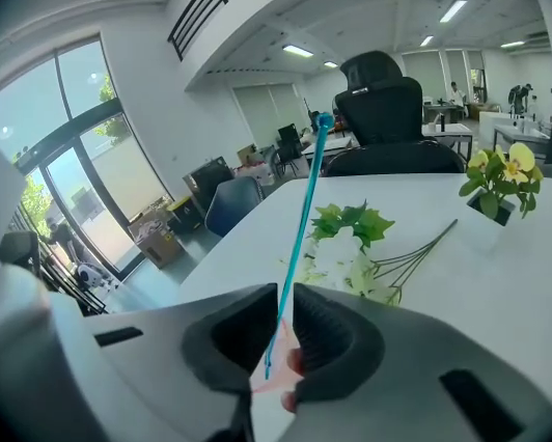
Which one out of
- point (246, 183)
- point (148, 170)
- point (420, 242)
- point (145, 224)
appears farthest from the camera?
point (148, 170)

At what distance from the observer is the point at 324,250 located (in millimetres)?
163

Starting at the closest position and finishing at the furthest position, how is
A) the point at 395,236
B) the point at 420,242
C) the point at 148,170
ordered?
the point at 420,242
the point at 395,236
the point at 148,170

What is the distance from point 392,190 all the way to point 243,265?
1.286 ft

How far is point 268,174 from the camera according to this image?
2.94m

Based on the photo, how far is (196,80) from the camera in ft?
6.87

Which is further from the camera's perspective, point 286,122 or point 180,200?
point 286,122

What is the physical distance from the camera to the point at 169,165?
245.8 centimetres

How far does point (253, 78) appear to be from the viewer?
3320mm

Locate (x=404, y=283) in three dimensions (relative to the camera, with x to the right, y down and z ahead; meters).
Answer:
(0.173, 0.090, 0.170)

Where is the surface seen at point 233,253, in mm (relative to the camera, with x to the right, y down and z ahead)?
(-103, 81, 379)

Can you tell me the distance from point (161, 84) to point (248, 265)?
3.65 meters

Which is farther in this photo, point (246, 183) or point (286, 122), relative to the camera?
point (286, 122)

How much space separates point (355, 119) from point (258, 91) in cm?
434.8

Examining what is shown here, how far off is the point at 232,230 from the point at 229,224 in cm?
31.3

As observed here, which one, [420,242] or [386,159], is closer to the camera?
[420,242]

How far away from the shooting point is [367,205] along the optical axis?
1.047 feet

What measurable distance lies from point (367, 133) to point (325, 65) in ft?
17.91

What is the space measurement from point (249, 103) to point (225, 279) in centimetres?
456.9

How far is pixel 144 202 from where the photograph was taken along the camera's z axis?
2411 mm

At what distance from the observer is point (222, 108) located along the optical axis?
2.94 m

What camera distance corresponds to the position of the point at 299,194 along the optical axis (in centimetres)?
48.8

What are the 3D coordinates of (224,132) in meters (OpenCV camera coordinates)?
(-1.173, -1.959, 3.114)
